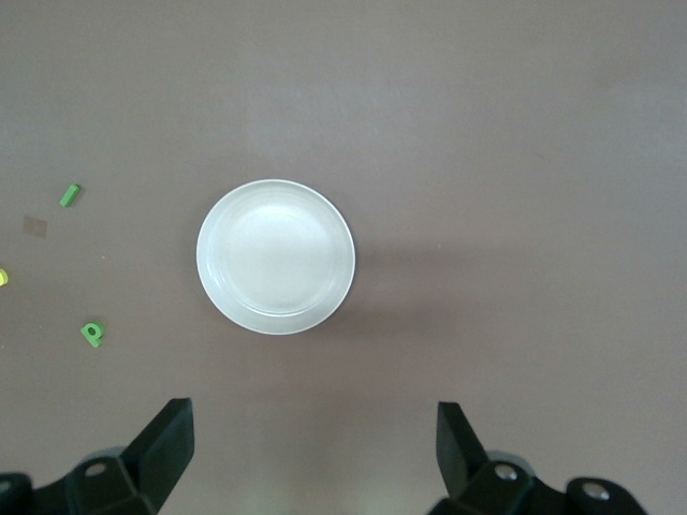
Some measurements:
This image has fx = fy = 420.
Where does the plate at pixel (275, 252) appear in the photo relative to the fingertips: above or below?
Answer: above
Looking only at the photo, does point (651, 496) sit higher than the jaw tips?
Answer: no
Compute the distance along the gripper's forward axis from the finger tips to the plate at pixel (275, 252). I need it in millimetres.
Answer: 380mm
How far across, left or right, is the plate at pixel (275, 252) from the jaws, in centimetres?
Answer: left 8cm
